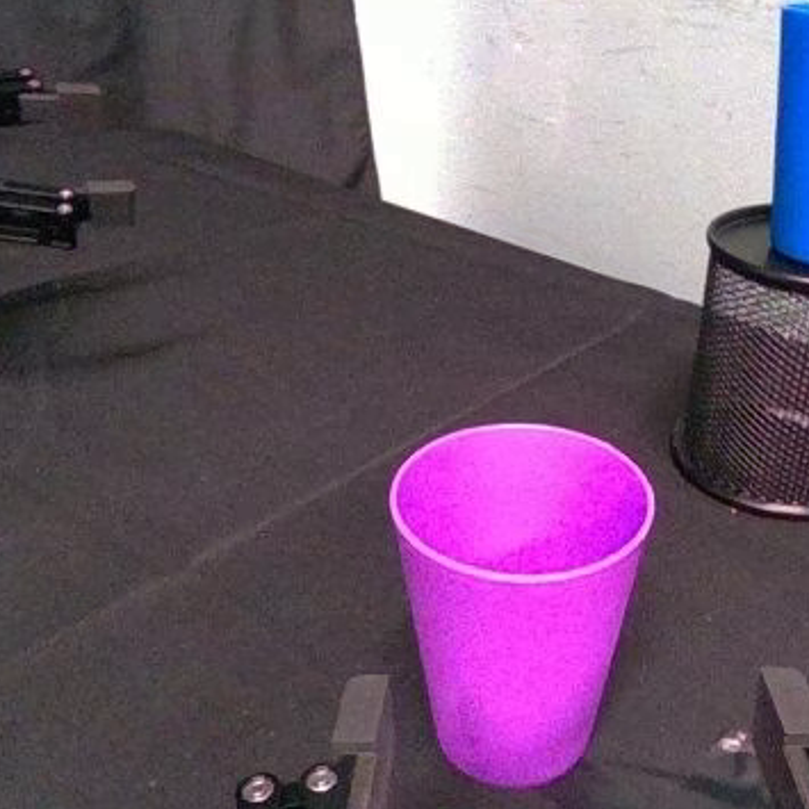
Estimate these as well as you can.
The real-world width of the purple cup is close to 5.4 cm.
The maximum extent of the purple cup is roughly 9.5 cm.
